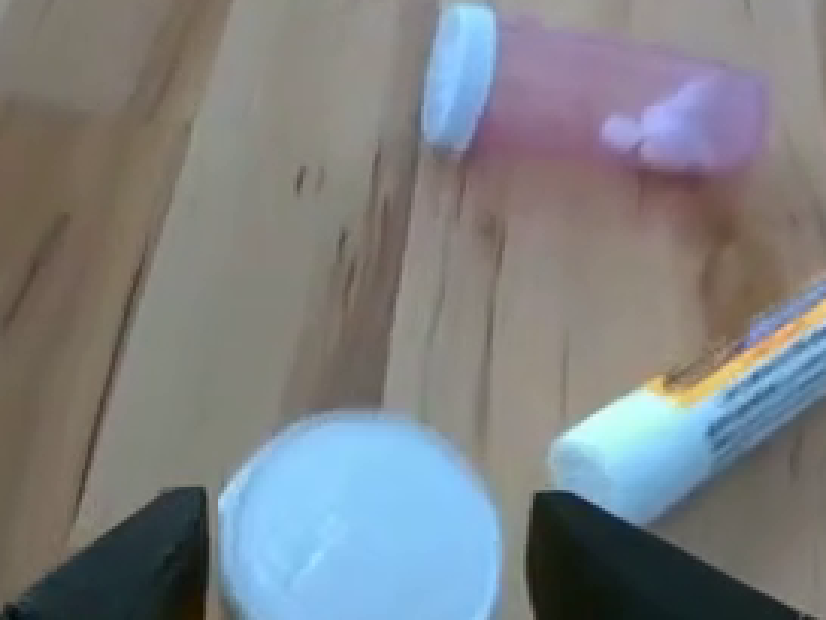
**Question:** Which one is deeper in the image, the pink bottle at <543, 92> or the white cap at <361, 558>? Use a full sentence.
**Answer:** Of the pair the white cap at <361, 558> and the pink bottle at <543, 92>, the one farther out is the pink bottle.

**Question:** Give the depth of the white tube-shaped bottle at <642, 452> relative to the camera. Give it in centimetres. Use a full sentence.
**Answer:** The z-distance from the camera to the white tube-shaped bottle at <642, 452> is 14.9cm.

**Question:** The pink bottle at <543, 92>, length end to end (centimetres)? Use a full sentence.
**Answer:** The span of the pink bottle at <543, 92> along its longest direction is 7.0cm.

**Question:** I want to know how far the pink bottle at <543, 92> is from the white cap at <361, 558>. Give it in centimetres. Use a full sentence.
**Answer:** Measured in 3D, the distance from the pink bottle at <543, 92> to the white cap at <361, 558> is 13.2cm.

